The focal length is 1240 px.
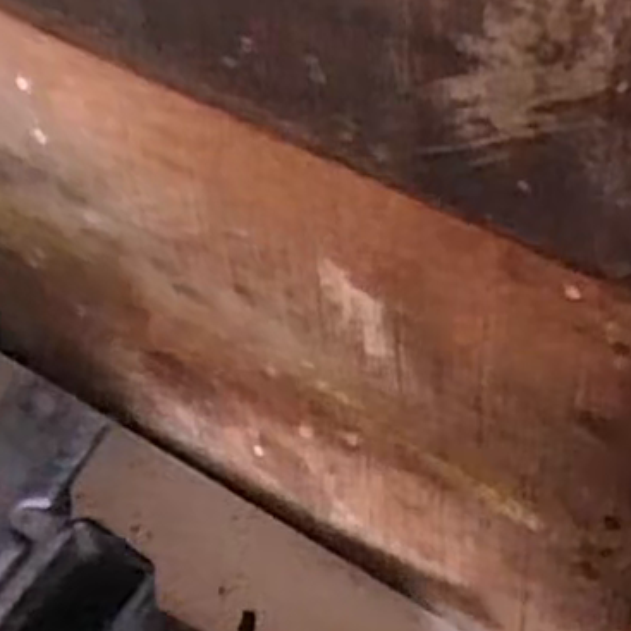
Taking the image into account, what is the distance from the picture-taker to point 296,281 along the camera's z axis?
636mm

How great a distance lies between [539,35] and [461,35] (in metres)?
0.033

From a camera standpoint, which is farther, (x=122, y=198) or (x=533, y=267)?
(x=122, y=198)

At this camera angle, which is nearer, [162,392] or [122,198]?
[122,198]

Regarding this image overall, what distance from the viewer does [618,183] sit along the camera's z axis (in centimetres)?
45.7

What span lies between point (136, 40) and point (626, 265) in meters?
0.254

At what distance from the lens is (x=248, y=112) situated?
1.886 ft

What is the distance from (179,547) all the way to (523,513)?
278mm

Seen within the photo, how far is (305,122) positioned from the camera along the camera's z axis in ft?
1.812

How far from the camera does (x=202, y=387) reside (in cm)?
79.2

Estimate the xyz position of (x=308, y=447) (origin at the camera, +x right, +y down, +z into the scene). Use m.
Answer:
(-0.004, 0.081, 0.756)

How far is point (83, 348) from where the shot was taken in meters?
0.888

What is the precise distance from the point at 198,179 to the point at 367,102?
0.145 meters

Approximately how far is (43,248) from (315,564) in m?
0.275

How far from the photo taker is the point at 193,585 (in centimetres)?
80.9

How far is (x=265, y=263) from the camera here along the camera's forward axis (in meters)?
0.644

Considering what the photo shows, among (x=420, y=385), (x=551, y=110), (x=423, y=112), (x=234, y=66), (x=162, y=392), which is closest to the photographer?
(x=551, y=110)

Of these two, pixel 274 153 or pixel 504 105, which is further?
pixel 274 153

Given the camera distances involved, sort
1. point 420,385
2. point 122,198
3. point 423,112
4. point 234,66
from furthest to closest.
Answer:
point 122,198 > point 420,385 > point 234,66 > point 423,112

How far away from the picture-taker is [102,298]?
0.811 m

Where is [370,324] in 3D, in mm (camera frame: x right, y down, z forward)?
(27, 4, 614)

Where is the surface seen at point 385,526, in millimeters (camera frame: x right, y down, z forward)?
(43, 130, 757)

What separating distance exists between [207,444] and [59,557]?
0.309 meters
